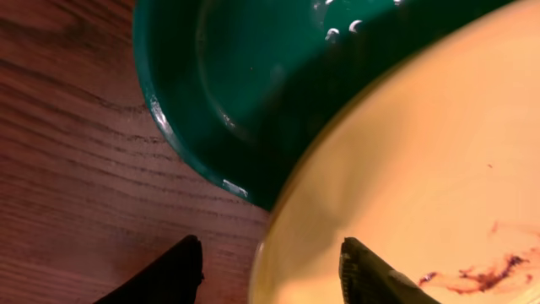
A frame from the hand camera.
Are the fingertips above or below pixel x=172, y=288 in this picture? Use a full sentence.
The fingertips appear above pixel x=172, y=288 in the picture.
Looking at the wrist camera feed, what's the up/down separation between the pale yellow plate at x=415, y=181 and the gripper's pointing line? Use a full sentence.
Relative to where the jaws point in the wrist view, the pale yellow plate at x=415, y=181 is 2.0 cm up.
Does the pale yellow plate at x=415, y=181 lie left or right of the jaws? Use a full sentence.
To grasp the pale yellow plate at x=415, y=181, the jaws have to slide right.
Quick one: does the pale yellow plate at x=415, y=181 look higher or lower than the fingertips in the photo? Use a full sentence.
In the photo, the pale yellow plate at x=415, y=181 appears higher than the fingertips.
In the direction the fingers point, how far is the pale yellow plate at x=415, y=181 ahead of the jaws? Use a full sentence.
Measured along the approach axis, the fingertips are short of the pale yellow plate at x=415, y=181 by 1.3 cm.
